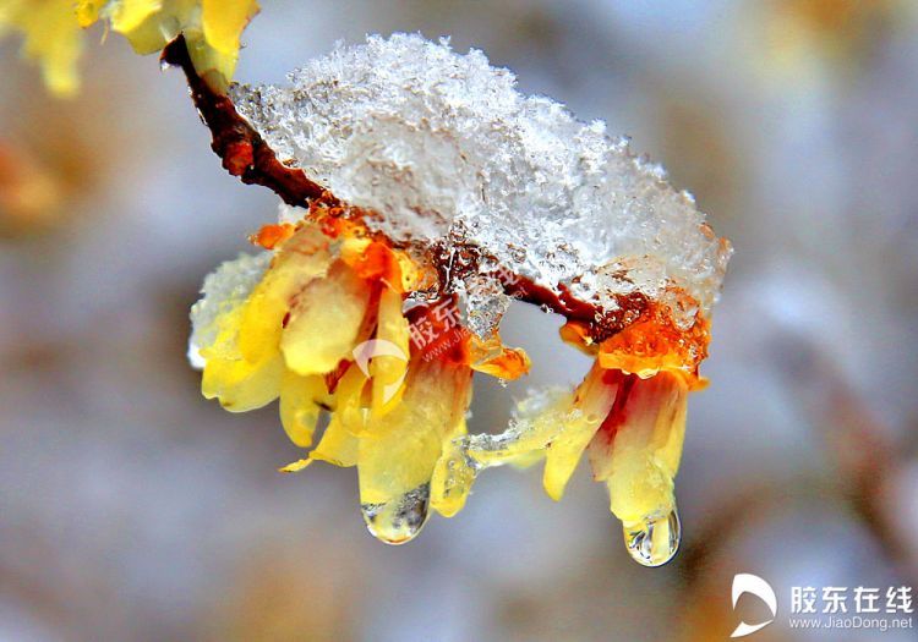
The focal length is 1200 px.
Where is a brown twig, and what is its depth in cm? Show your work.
Pixel: (305, 190)
Edges: (162, 58), (613, 333)
Size in the image = √((613 - 162)² + (333 - 58)²) = 528 px
Actual size ≈ 4.2 cm
Distance = focal length · actual size / size in the image = 1200 · 4.2 / 528 = 9.5 cm
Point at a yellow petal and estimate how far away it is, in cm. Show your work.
Pixel: (409, 451)
Edges: (375, 535), (443, 366)
Size in the image = √((443 - 375)² + (535 - 366)²) = 182 px
Actual size ≈ 1.5 cm
Distance = focal length · actual size / size in the image = 1200 · 1.5 / 182 = 9.9 cm
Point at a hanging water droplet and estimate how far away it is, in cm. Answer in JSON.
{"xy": [398, 516], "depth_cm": 9.9}
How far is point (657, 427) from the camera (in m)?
0.107
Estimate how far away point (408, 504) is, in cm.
9.9
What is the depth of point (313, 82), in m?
0.099
